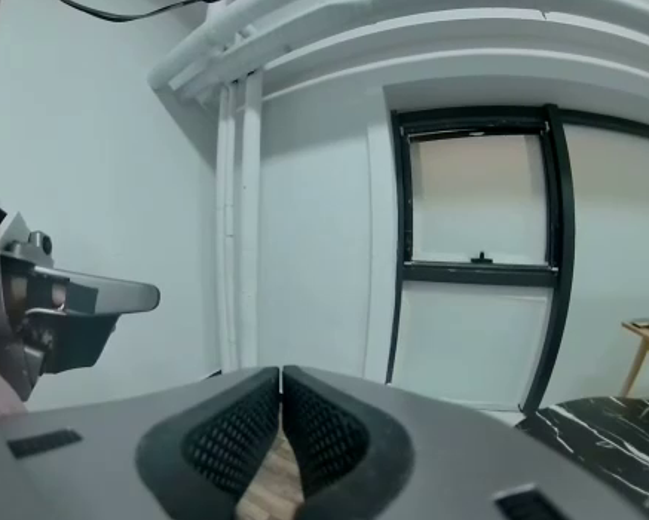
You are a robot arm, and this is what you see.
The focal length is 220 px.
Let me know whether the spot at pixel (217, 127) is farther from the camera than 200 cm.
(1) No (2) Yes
(1)
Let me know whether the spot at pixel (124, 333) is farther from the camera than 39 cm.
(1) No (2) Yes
(2)
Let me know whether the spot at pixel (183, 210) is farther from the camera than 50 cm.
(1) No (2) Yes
(2)
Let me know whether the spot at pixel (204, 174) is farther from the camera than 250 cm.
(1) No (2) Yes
(1)
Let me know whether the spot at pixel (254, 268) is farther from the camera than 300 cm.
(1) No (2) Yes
(1)
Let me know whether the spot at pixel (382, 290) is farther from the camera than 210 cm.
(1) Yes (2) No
(2)
